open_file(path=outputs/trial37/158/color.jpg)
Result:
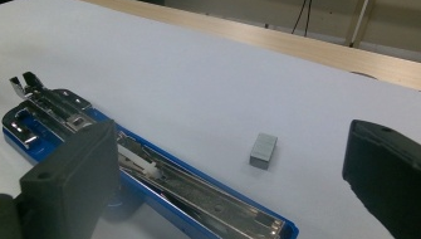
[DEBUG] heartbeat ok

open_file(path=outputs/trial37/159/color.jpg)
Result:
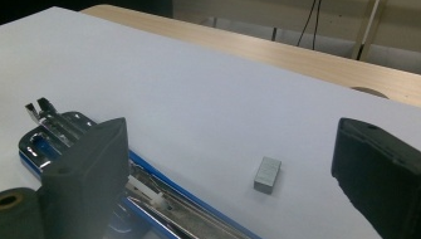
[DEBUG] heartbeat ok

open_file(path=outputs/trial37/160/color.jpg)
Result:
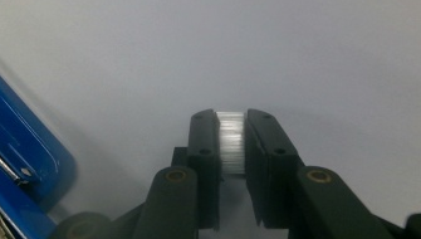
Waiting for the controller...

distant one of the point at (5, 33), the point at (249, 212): point at (5, 33)
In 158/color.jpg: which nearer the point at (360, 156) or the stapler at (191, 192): point at (360, 156)
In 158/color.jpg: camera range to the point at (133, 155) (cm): 14.7
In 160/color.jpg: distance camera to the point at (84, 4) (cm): 13.1
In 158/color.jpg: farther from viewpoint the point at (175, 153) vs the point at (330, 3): point at (330, 3)
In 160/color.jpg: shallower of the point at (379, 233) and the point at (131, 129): point at (379, 233)
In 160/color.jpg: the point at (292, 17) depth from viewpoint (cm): 12.3
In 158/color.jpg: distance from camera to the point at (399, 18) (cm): 114.2
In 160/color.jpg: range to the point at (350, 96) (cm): 11.5
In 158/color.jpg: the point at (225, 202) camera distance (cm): 12.0
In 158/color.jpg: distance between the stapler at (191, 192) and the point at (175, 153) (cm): 6.7
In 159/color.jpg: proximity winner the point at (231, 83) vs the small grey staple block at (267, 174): small grey staple block at (267, 174)
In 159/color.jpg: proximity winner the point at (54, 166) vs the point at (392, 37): point at (54, 166)
